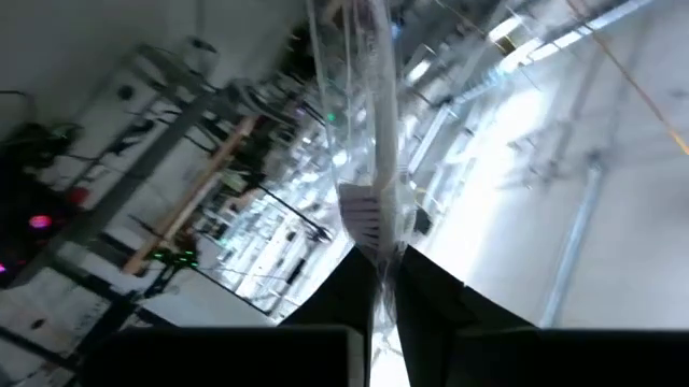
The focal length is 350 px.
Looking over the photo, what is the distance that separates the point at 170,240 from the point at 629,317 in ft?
8.88

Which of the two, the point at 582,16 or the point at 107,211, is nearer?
the point at 107,211

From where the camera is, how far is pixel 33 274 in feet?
5.76

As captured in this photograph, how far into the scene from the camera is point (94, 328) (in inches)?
94.08

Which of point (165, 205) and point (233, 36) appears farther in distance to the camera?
point (233, 36)

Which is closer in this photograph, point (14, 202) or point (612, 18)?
point (14, 202)

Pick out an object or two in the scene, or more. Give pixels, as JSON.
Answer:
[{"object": "wrapped toothbrush", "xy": [378, 231]}]

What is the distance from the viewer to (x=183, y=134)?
2250 mm

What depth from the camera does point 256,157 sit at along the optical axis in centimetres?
274.8

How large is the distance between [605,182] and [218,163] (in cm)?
261.8

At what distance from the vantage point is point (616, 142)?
2.50 metres

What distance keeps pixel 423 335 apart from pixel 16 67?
6.725 ft

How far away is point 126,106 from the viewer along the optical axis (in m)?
2.52

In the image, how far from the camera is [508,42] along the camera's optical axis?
4.21 m

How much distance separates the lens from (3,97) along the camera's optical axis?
1501 millimetres

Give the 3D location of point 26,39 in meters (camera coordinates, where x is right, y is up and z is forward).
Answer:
(-1.296, 0.637, 1.405)

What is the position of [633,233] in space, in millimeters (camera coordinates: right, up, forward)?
(1662, -219, 1998)

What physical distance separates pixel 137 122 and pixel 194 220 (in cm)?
82.3
